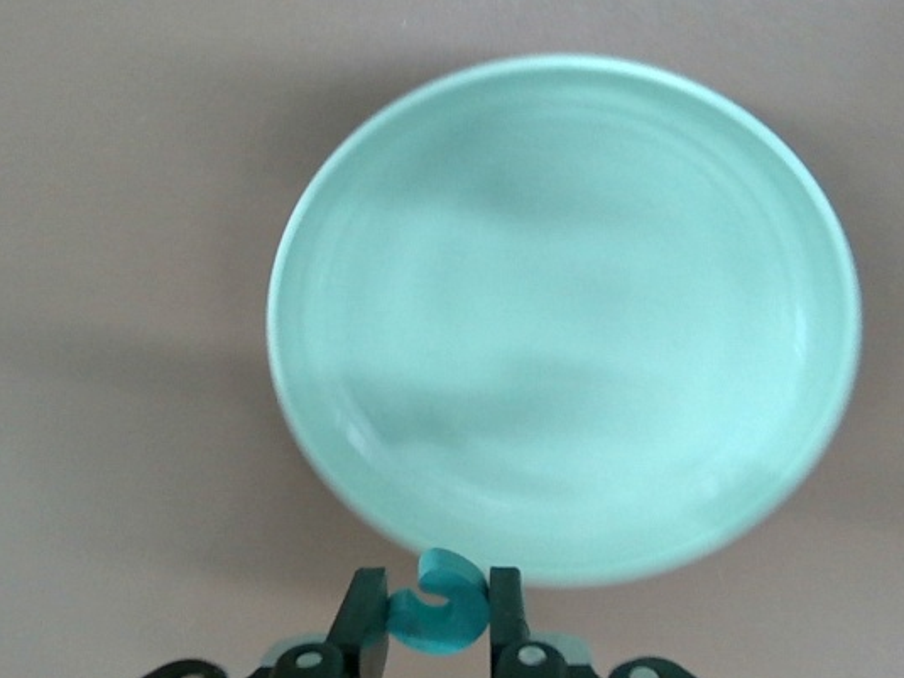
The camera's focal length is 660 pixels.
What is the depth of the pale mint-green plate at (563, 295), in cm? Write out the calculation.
True size ≈ 19.2 cm
Edges: (284, 235), (846, 398)
Size in the image = sqrt((846 - 284)^2 + (398 - 235)^2) = 585 px
Depth = focal length * true size / size in the image = 660 * 19.2 / 585 = 21.7 cm
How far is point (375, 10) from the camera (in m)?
0.199
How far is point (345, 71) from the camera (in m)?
0.208
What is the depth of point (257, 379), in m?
0.266
